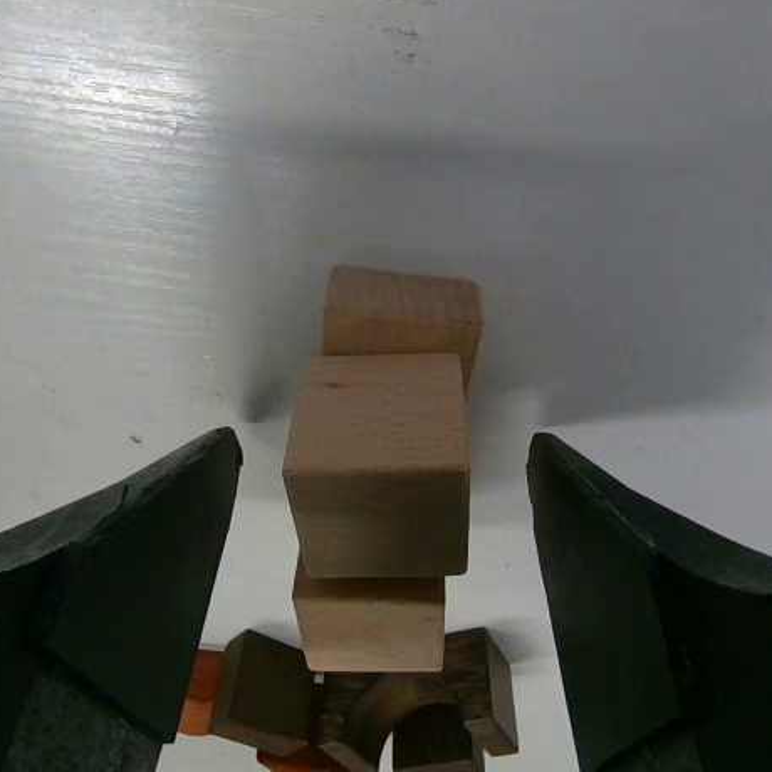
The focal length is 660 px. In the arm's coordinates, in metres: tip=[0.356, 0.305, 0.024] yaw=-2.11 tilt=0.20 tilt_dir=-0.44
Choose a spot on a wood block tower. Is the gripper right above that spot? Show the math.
Wood block tower: at (375, 495)
Spot straight below the gripper: (381, 447)
Gap right in the picture ~ 0.001 m
Gap up in the picture ~ 0.025 m, ignoring height (the point only appears below the landing spot because of the viewpoint)
Picture right, in the arm's axes = (cos(yaw), sin(yaw)) = (cos(-2.11), sin(-2.11)) = (-0.513, -0.858)
Picture up, in the arm's axes = (-sin(yaw), cos(yaw)) = (0.858, -0.513)
Move = gap right * picture right + gap up * picture up = 0.001 * (-0.513, -0.858) + 0.025 * (0.858, -0.513) = (0.021, -0.014) m
Target = tip + move = (0.356, 0.305) + (0.021, -0.014) = (0.377, 0.291) m
Length of the move = sqrt(0.021**2 + (-0.014)**2) = 0.025 m
Lined up (within 0.02 m)? 0.025 >= 0.02, so no
